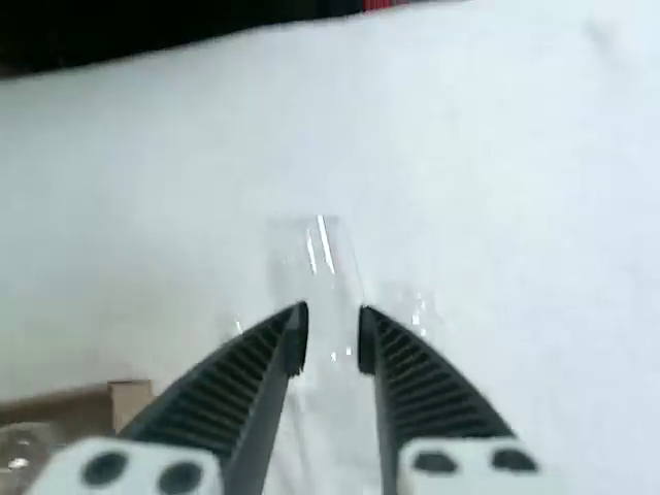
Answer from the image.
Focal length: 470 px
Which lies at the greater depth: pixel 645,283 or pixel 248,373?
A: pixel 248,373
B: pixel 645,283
B
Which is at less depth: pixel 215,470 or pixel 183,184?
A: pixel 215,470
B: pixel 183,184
A
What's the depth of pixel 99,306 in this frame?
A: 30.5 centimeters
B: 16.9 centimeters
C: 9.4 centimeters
A
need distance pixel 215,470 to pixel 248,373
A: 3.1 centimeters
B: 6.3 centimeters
A
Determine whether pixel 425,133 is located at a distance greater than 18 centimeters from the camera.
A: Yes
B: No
A
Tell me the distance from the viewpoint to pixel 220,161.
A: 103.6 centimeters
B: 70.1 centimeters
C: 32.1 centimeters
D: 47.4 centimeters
C
